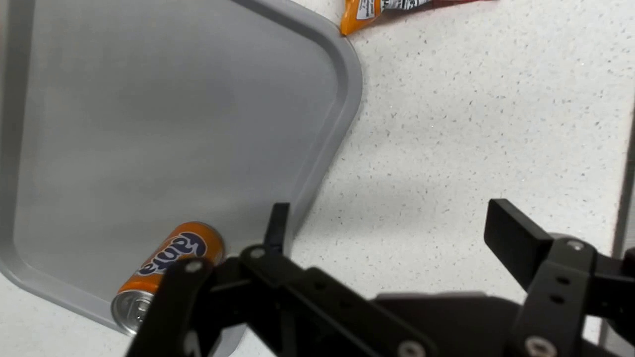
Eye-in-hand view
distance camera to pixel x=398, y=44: 28.6 cm.
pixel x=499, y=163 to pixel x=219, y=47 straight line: 25.8 cm.
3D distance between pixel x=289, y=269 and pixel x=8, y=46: 36.2 cm.
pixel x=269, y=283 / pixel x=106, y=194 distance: 34.8 cm.
